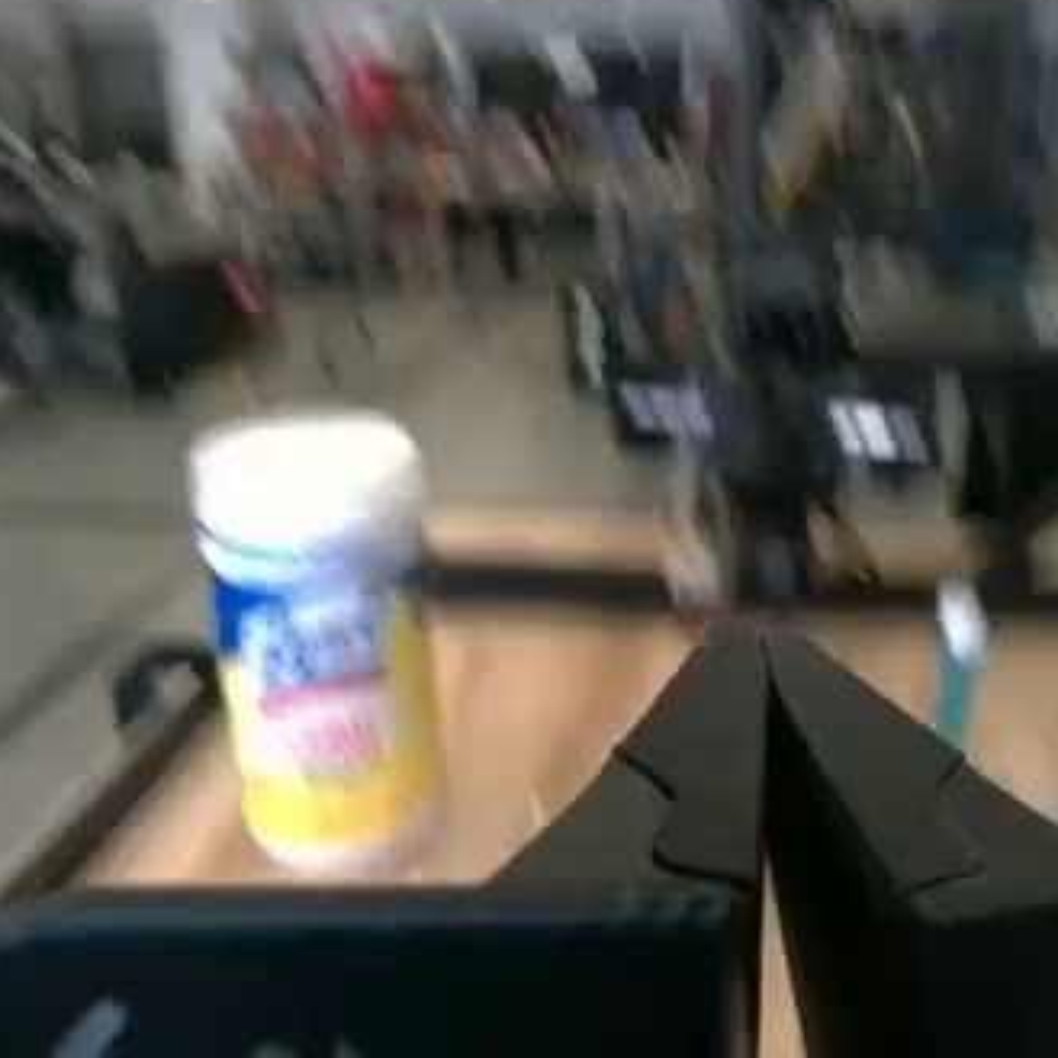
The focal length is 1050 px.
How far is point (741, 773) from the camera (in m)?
0.073
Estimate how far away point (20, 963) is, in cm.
3.5
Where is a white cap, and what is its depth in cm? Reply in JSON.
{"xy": [307, 477], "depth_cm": 45.4}
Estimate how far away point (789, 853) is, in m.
0.086
